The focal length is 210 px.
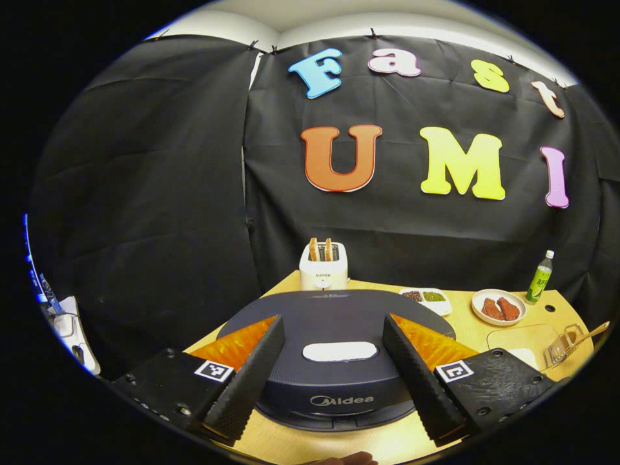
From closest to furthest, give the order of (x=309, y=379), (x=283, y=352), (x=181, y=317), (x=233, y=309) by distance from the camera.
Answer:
(x=309, y=379) → (x=283, y=352) → (x=181, y=317) → (x=233, y=309)

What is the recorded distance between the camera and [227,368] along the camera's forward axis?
6.8cm

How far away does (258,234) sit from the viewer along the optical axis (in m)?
0.91

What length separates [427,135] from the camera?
0.57 m

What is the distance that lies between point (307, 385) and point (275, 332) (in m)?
0.05

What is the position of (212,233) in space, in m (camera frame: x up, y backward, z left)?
(-0.003, -0.769, 0.400)

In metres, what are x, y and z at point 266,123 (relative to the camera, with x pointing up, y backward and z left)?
(0.527, -0.760, 0.207)

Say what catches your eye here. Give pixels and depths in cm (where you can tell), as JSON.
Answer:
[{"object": "white toaster", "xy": [323, 272], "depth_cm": 45.9}, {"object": "small divided dish", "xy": [424, 298], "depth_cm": 51.1}, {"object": "green bottle", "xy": [540, 278]}]

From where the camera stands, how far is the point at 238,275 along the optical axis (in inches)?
34.72

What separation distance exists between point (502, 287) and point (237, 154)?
4.255 feet

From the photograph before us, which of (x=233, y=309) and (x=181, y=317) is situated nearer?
(x=181, y=317)

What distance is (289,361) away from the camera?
0.372 ft

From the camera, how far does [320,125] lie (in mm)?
707

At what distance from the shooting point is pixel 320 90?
2.191ft

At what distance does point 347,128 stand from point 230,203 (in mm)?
573

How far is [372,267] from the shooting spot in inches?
29.56

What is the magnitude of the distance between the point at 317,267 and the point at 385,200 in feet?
1.29

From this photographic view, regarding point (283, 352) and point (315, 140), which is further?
point (315, 140)
